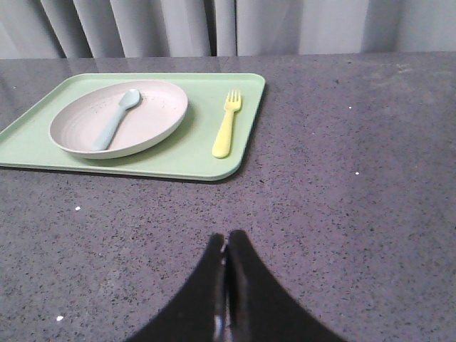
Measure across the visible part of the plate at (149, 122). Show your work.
Actual size ≈ 18.9 cm
Edge pixels: (50, 137), (187, 103)
Size in pixels = √((187 − 50)² + (137 − 103)²) = 141 px
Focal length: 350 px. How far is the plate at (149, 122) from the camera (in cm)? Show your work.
Distance from the camera = focal length × actual size / size in pixels = 350 × 18.9 / 141 = 46.9 cm
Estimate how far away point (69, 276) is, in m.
0.330
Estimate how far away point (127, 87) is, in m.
0.583
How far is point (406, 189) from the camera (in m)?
0.367
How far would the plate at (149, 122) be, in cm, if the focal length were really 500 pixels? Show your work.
Distance from the camera = focal length × actual size / size in pixels = 500 × 18.9 / 141 = 67.0 cm
